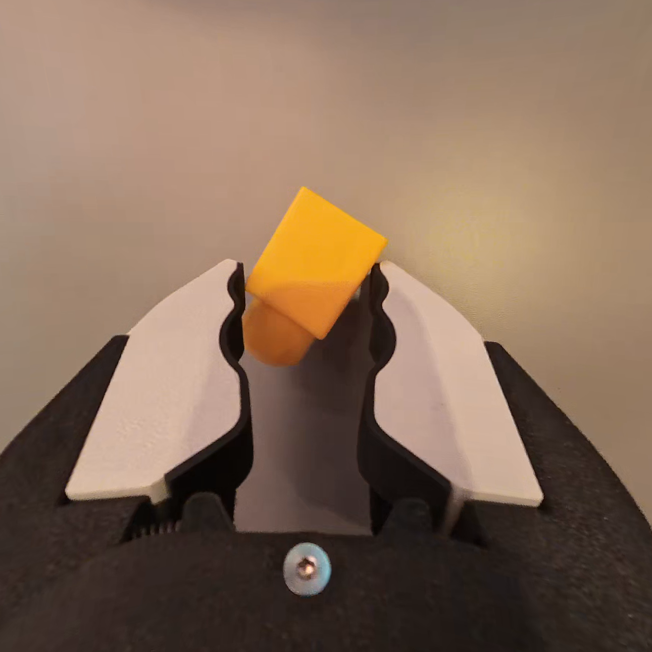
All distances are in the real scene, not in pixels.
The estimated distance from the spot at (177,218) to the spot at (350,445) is 0.129 m.
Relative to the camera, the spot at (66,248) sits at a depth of 0.191 m.
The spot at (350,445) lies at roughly 0.177 m from the camera.
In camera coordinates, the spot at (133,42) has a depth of 0.175 m.
